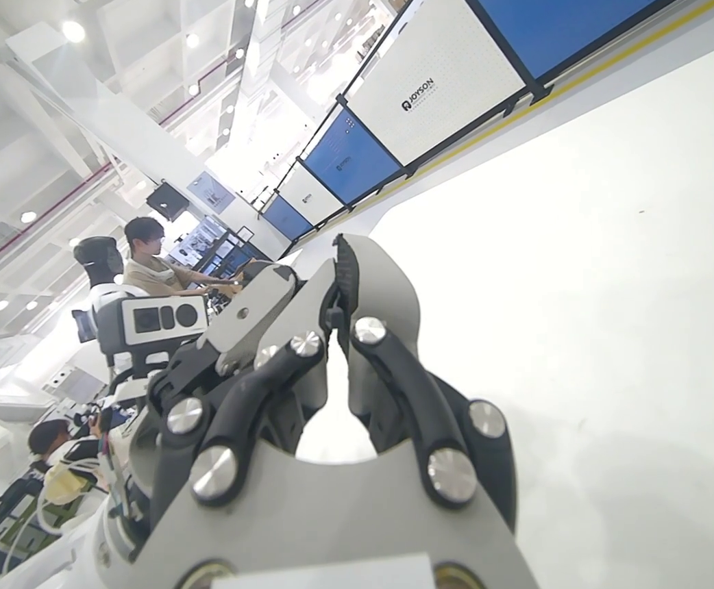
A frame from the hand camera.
Point (48, 109) and point (614, 192) differ in depth, and the closer of them is point (614, 192).
Point (37, 351) and point (48, 109) sit about 13 ft from each other.
Point (317, 205) has a depth from the camera of 14 ft.
Point (173, 89) is at a depth of 15 ft.
The range from the camera to point (11, 347) is 16 ft.
By my estimate, point (641, 120) is 1 ft from the camera.
From the viewpoint of this photo, point (37, 351) is 17 ft away.
